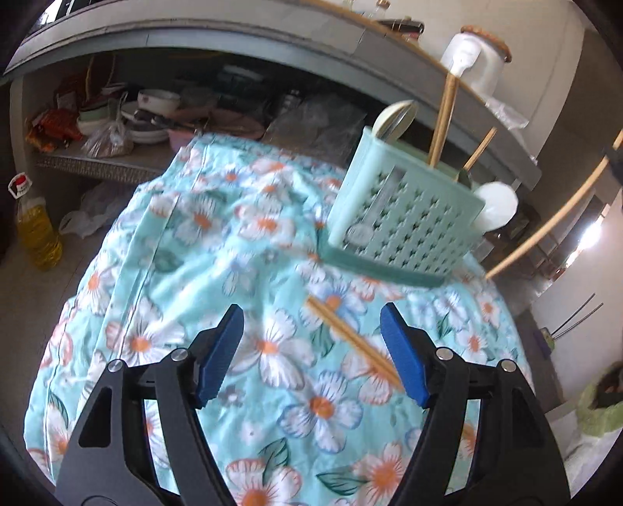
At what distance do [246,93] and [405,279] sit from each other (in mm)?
734

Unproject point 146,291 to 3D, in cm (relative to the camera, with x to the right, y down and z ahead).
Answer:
(-13.5, 3.6, 15.8)

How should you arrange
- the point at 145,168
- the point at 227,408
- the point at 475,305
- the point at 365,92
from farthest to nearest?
the point at 145,168
the point at 365,92
the point at 475,305
the point at 227,408

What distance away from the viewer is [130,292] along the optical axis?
0.149m

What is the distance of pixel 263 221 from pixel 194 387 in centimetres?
21.0

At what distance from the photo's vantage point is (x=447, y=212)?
208 mm

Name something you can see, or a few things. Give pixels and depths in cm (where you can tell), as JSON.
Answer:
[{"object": "floral cloth", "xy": [203, 249], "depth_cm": 20.7}, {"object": "oil bottle", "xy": [37, 229]}, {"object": "mint green perforated utensil basket", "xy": [401, 222], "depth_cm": 22.1}]

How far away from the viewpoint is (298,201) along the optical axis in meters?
0.310

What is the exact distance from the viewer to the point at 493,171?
1.542ft

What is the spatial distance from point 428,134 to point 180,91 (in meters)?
0.809

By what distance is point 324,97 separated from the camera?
505 millimetres

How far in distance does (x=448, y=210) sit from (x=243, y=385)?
23.5cm

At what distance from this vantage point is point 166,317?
152 mm

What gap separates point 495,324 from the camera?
28.0 centimetres

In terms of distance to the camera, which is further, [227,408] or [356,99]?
[356,99]

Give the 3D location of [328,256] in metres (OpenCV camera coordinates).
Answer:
(0.017, 0.010, 0.262)

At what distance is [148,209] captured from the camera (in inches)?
7.06

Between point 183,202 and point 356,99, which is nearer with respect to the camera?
point 183,202
